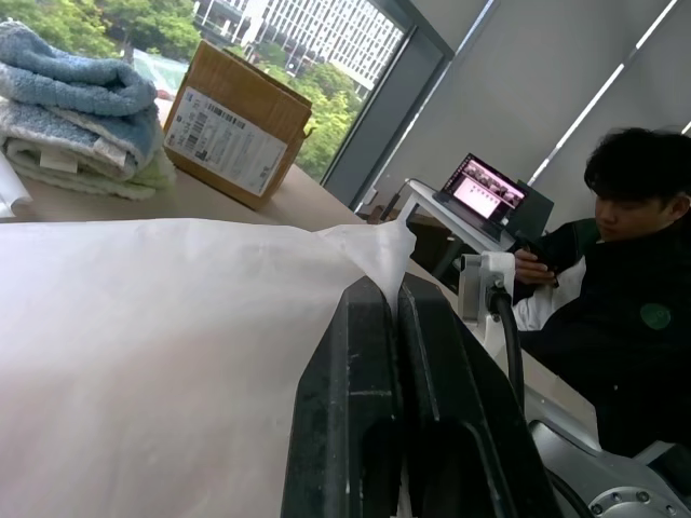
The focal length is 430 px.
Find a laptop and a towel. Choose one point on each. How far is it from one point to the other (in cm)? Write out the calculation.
Laptop: at (478, 193), depth ~ 109.3 cm
Towel: at (39, 75), depth ~ 32.7 cm
Offset in the image plane ~ 58.3 cm
Depth offset = 109.3 - 32.7 = 76.6 cm
Distance = sqrt(offset in the image plane**2 + depth offset**2) = sqrt(58.3**2 + 76.6**2) = 96.3 cm
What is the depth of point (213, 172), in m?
0.502
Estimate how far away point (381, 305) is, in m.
0.077
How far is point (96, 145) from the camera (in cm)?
33.7
